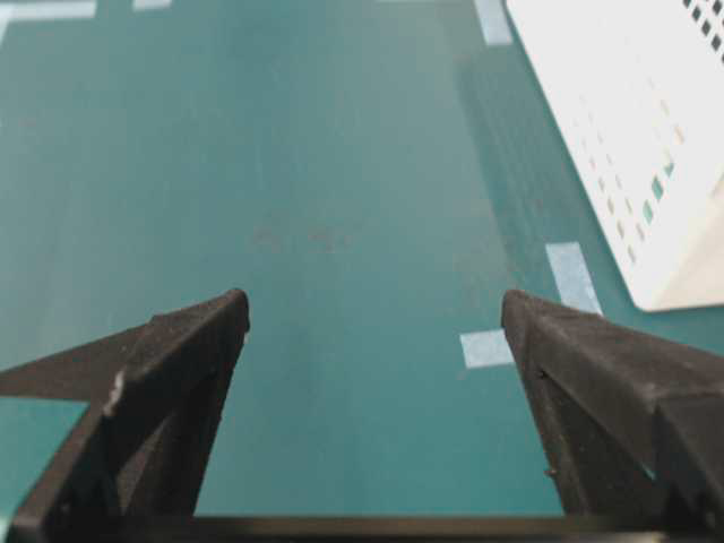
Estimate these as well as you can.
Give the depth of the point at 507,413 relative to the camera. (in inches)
12.9 in
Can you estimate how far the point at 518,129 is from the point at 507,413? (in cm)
18.8 cm
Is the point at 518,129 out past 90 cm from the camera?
no
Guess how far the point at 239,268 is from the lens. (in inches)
14.6 in
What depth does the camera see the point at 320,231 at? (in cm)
38.7 cm
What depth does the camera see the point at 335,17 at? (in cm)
49.8 cm
